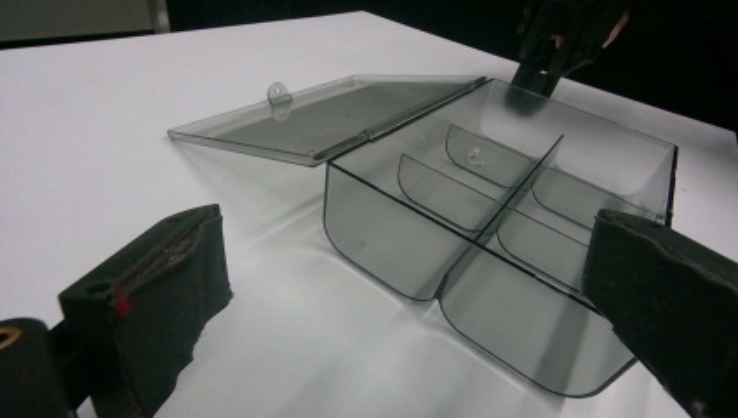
### Now find how far the spot at (557, 335) is from the spot at (277, 155).
1) 128 mm 2) 231 mm 3) 70 mm
1

### Does the spot at (150, 220) fall at a range of less than 78 mm from the camera?
1) No 2) Yes
1

### Between the spot at (277, 155) and the spot at (493, 316), what's closest to the camera?
1) the spot at (493, 316) 2) the spot at (277, 155)
1

### I'd like the distance from the camera to the spot at (531, 363).
1) 131 mm 2) 503 mm 3) 257 mm 4) 985 mm
1

### Tell me how far into the scene the spot at (557, 335) sits, measured from the camera.
1) 167 mm 2) 119 mm
2

### Would you say the spot at (500, 70) or the spot at (589, 37) is farther from the camera?
1) the spot at (500, 70) 2) the spot at (589, 37)
1

### If you measured straight from the spot at (493, 316) to the spot at (500, 70) with a ruler, what would you get?
1) 400 mm 2) 841 mm 3) 1765 mm
1

